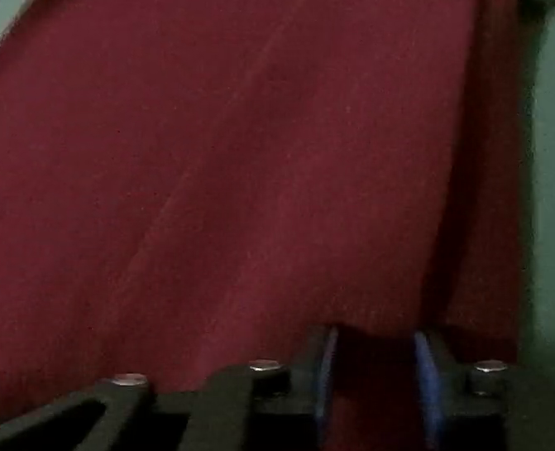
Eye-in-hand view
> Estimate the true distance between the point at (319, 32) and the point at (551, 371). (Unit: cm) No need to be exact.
Around 18cm.
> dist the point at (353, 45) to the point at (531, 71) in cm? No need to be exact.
Around 7cm.
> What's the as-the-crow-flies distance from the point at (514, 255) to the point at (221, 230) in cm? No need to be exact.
Around 10cm.
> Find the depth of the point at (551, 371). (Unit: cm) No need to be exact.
Around 16cm.
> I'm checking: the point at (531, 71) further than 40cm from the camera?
No.
